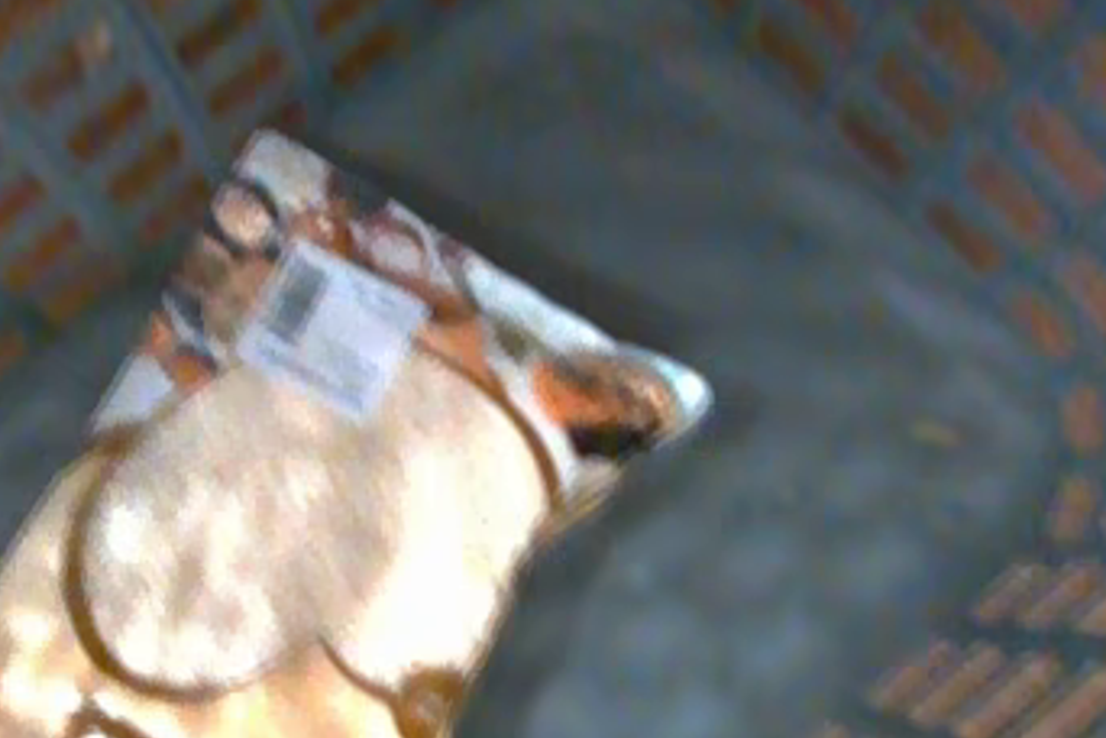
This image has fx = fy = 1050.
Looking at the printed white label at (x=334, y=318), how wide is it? 4.6 cm
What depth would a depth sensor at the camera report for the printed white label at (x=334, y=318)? 31.0 cm
